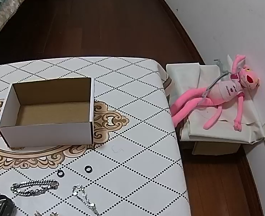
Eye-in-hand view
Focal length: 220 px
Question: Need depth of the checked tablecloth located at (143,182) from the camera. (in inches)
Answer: Around 15 in

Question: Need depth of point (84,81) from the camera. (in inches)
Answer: Around 18 in

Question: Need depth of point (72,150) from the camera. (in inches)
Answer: Around 16 in

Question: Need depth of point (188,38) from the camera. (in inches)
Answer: Around 60 in

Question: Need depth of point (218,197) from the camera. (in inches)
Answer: Around 33 in

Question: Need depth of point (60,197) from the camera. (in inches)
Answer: Around 14 in

